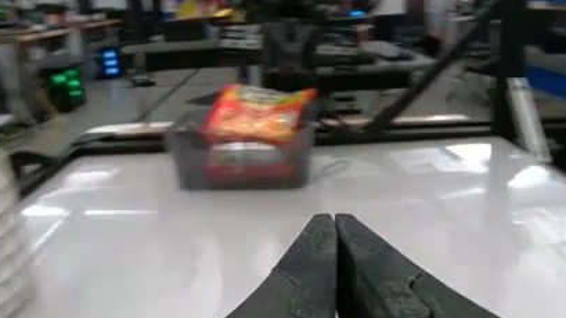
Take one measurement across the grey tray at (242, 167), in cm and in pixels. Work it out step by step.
True size: about 19.1 cm
Edges: (168, 150), (312, 150)
Apparent size = 312 - 168 = 144 px
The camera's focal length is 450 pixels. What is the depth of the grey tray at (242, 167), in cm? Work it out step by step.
Depth = focal length * true size / apparent size = 450 * 19.1 / 144 = 59.7 cm
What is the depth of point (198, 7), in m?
1.229
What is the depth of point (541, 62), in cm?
312.3
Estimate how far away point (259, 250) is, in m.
0.453
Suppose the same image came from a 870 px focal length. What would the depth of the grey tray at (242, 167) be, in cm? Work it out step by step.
Depth = focal length * true size / apparent size = 870 * 19.1 / 144 = 115.4 cm
